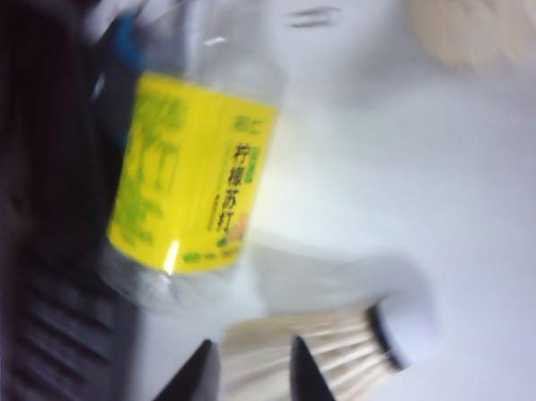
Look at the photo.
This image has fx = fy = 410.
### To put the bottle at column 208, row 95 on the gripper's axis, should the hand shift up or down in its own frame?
up

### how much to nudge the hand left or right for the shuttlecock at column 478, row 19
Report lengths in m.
right 0.081 m

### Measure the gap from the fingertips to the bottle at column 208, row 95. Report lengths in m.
0.111 m

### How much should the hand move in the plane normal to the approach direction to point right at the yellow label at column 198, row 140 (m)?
left 0.033 m, then up 0.013 m

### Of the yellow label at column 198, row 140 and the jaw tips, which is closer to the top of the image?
the yellow label at column 198, row 140

